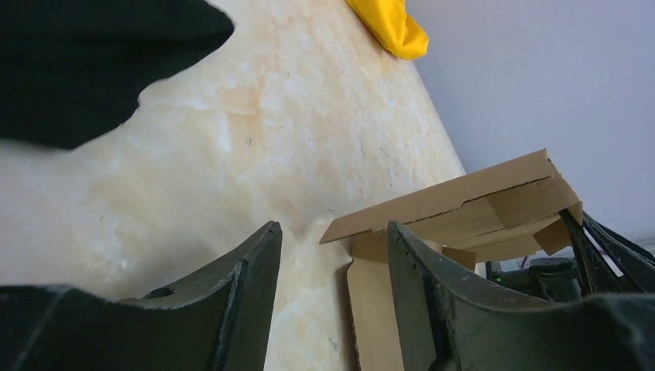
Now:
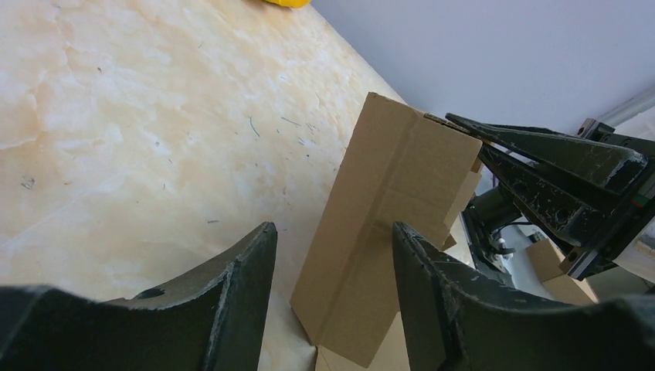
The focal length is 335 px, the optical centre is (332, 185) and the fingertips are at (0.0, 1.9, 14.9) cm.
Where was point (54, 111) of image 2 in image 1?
[264, 96]
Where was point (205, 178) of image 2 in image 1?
[330, 176]
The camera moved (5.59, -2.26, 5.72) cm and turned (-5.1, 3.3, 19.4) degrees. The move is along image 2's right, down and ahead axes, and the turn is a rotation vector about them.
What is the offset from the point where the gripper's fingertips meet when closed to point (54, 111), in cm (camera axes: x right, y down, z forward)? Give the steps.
Match in image 1: (264, 96)
Lens distortion: small
Without the rotation = (264, 96) rotated by (5.1, -3.3, -19.4) degrees = (210, 95)
Parallax in x = 210 - 54 = 156 px
Pixels from centre = 210 - 332 = -122 px
Depth = (focal length × move right - pixels from centre × move ahead) / parallax = (335 × 5.59 - (-122) × 5.72) / 156 = (1872.65 - (-697.84)) / 156 = 2570.49 / 156 = 16.5 cm
Right of the camera ≈ -13.9 cm
Down from the camera ≈ -3.7 cm
Offset = (right, down, depth) - fingertips = (-13.9, -3.7, 16.5) - (0.0, 1.9, 14.9) = (-13.9, -5.6, 1.6) cm
Between the fingers? no
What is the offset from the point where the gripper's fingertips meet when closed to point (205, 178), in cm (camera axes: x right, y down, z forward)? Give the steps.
Match in image 1: (330, 176)
Lens distortion: small
Without the rotation = (330, 176) rotated by (5.1, -3.3, -19.4) degrees = (303, 151)
Parallax in x = 303 - 205 = 98 px
Pixels from centre = 303 - 332 = -29 px
Depth = (focal length × move right - pixels from centre × move ahead) / parallax = (335 × 5.59 - (-29) × 5.72) / 98 = (1872.65 - (-165.88)) / 98 = 2038.53 / 98 = 20.8 cm
Right of the camera = (x - centre x) × depth / focal length = (205 - 332) × 20.8 / 335 = -7.9 cm
Down from the camera = (y - centre y) × depth / focal length = (178 - 185) × 20.8 / 335 = -0.4 cm
Offset = (right, down, depth) - fingertips = (-7.9, -0.4, 20.8) - (0.0, 1.9, 14.9) = (-7.9, -2.3, 5.9) cm
Between the fingers? no
